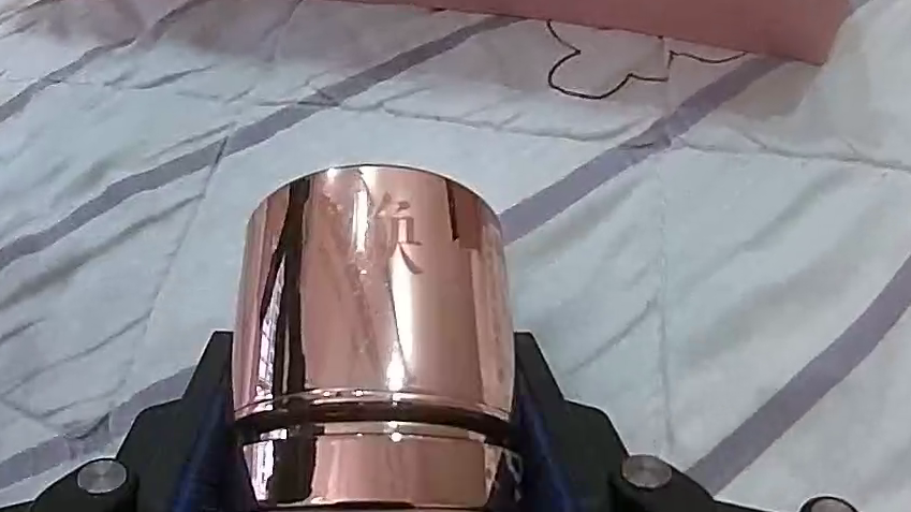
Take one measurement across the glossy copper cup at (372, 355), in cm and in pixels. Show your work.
Physical size ≈ 4.1 cm
Edges: (233, 358), (512, 352)
Size in pixels = √((512 - 233)² + (358 - 352)²) = 279 px
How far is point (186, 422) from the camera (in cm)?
8.6
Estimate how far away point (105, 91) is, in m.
0.19
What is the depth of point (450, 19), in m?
0.18
